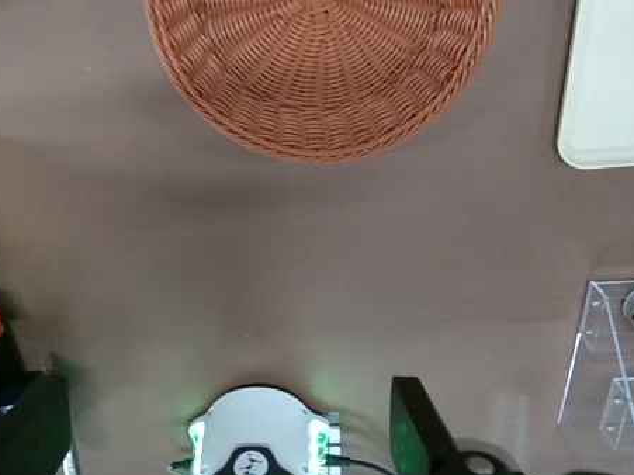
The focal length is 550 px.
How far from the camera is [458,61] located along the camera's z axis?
47.4 cm

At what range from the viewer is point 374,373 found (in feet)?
2.35

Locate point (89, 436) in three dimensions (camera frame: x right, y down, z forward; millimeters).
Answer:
(-324, 282, 763)

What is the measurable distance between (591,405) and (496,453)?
140mm

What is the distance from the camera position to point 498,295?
0.66m

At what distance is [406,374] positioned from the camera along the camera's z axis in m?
0.72

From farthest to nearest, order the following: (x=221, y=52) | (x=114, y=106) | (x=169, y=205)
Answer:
(x=169, y=205)
(x=114, y=106)
(x=221, y=52)

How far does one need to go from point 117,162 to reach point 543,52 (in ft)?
1.43

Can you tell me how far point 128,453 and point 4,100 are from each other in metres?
0.52

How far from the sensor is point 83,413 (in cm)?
74.1

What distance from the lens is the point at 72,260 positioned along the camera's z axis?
618mm

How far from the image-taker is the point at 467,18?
464mm

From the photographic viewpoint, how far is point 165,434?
765 millimetres

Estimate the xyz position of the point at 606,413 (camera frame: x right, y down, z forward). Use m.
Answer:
(0.378, 0.231, 0.756)

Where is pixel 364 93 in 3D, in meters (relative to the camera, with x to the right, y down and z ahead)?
(0.045, -0.138, 0.521)

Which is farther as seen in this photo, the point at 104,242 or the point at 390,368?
the point at 390,368

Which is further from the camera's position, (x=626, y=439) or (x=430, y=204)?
(x=626, y=439)

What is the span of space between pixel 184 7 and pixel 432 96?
0.23 metres

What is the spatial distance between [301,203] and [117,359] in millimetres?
326

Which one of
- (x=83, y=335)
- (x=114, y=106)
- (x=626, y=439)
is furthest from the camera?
(x=626, y=439)

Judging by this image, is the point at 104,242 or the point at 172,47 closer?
the point at 172,47

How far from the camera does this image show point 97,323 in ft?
2.18

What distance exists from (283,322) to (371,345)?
4.53 inches
